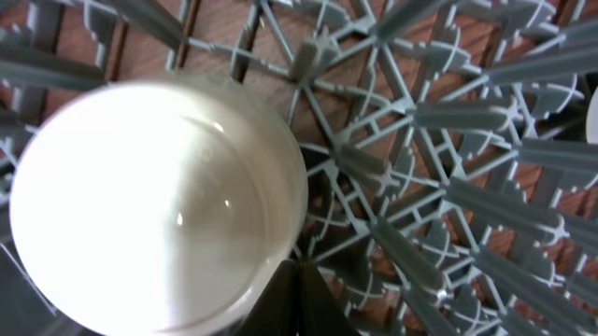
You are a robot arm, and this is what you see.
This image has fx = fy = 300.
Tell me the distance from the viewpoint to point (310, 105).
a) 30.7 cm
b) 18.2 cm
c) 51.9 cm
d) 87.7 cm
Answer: b
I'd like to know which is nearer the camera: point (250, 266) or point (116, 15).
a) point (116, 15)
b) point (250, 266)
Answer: b
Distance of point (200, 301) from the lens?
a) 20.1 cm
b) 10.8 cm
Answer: b
